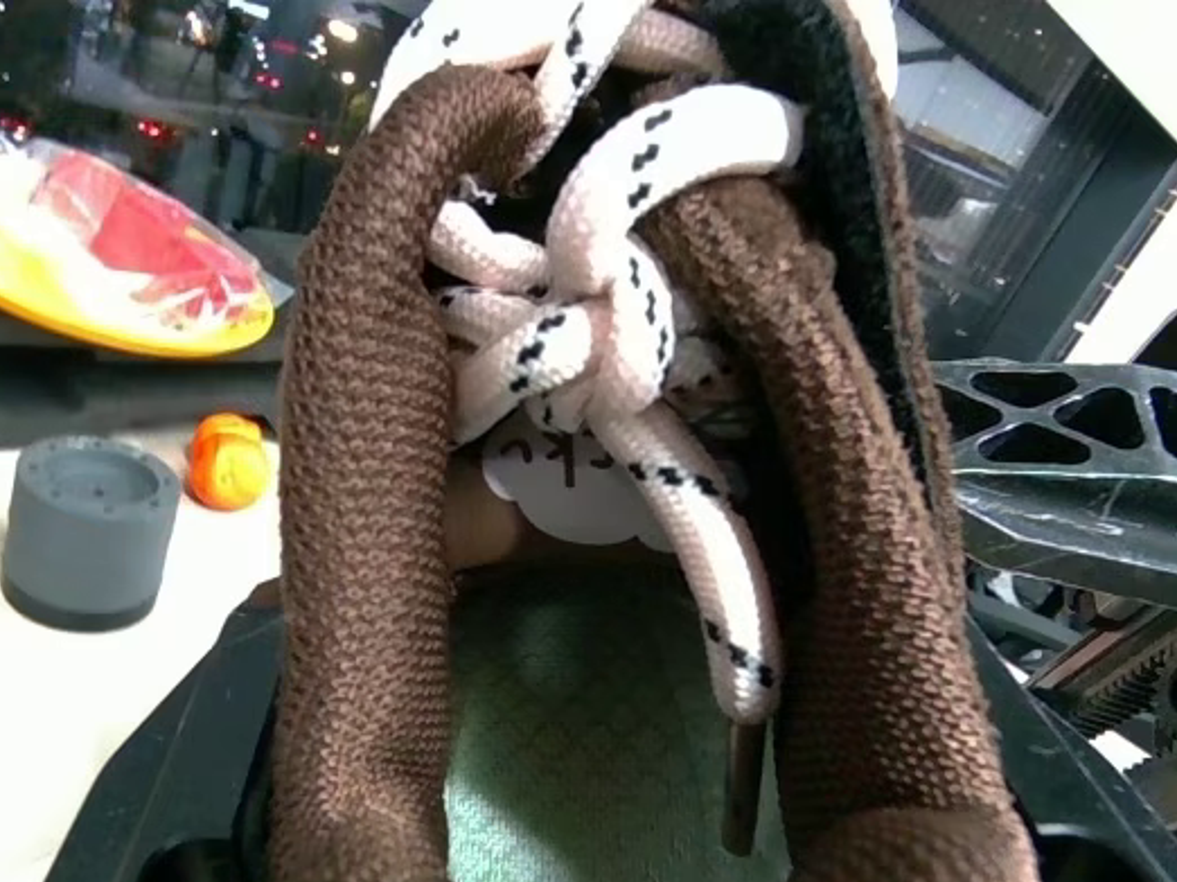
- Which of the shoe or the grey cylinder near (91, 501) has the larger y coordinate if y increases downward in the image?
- The shoe
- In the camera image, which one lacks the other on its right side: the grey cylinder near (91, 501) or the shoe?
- The shoe
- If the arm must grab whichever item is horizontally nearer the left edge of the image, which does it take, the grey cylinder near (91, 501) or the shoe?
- The grey cylinder
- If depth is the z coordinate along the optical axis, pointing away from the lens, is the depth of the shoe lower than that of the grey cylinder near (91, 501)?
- Yes
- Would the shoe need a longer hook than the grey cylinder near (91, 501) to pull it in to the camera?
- No
